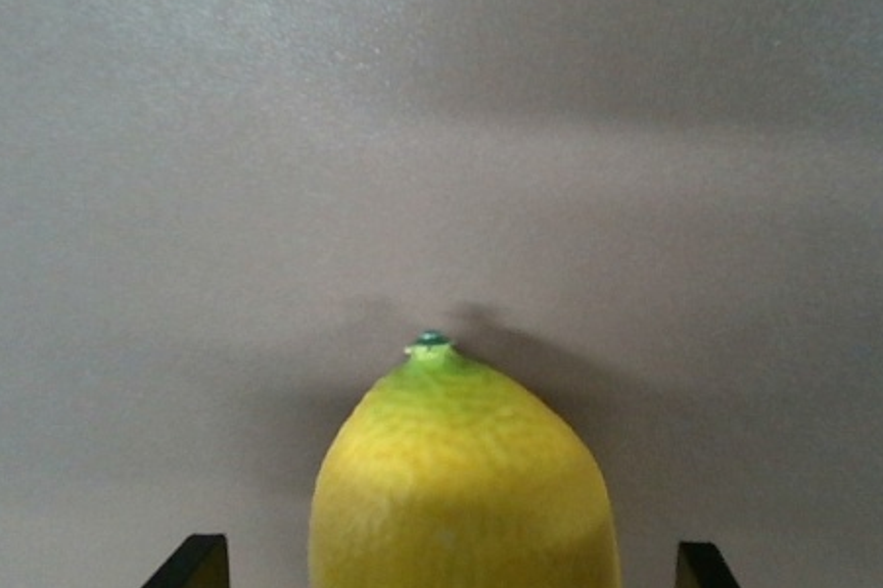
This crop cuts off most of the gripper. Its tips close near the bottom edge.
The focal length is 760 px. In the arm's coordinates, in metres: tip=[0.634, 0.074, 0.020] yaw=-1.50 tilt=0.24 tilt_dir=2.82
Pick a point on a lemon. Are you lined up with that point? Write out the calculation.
Lemon: at (461, 539)
Spot straight below the gripper: (453, 577)
Error right in the picture ~ 0.007 m
Error up in the picture ~ 0.032 m
Picture right, in the arm's axes = (cos(yaw), sin(yaw)) = (cos(-1.50), sin(-1.50)) = (0.071, -0.997)
Picture up, in the arm's axes = (-sin(yaw), cos(yaw)) = (0.997, 0.071)
Move = error right * picture right + error up * picture up = 0.007 * (0.071, -0.997) + 0.032 * (0.997, 0.071) = (0.032, -0.005) m
New position = tip + move = (0.634, 0.074) + (0.032, -0.005) = (0.666, 0.069) m
Length of the move = sqrt(0.032**2 + (-0.005)**2) = 0.032 m
Lined up (within 0.02 m)? 0.032 >= 0.02, so no
